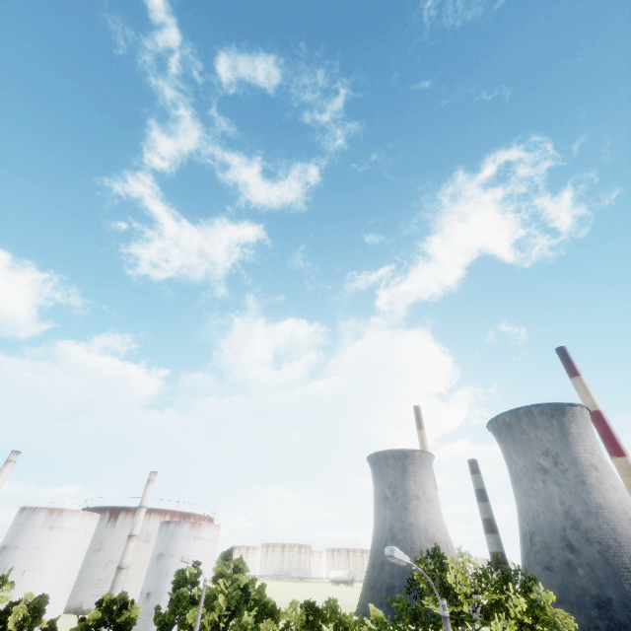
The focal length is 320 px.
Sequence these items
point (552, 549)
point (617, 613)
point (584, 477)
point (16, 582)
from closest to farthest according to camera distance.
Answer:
point (16, 582) < point (617, 613) < point (552, 549) < point (584, 477)

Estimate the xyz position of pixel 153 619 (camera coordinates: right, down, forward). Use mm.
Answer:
(-18105, 33953, 35219)

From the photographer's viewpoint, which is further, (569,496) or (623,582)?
(569,496)

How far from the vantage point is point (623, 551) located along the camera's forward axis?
193ft

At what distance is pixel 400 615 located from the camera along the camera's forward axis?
1698 centimetres

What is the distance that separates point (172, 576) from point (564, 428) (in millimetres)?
91612

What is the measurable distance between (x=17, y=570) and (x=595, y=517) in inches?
4130

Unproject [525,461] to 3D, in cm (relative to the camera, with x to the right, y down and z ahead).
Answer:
(5134, 3588, 7731)

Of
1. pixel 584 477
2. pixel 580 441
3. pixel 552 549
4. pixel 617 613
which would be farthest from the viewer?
pixel 580 441

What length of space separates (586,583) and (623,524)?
47.2 feet

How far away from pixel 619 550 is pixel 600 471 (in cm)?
1566

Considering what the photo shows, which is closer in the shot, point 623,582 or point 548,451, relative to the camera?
point 623,582

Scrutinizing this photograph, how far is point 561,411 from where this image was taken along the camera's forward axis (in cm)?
7781

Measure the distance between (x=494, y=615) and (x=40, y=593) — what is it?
7039 centimetres

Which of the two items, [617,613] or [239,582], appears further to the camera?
[617,613]

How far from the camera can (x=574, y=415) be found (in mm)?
77625

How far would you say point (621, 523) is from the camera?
62500mm

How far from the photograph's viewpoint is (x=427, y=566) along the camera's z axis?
52.0 ft

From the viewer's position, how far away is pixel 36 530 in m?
53.2

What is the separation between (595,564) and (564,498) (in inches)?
457

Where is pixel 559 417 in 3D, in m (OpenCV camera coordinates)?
(59.80, 25.01, 77.31)

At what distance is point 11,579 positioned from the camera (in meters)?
49.2

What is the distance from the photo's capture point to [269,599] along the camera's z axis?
3528 cm
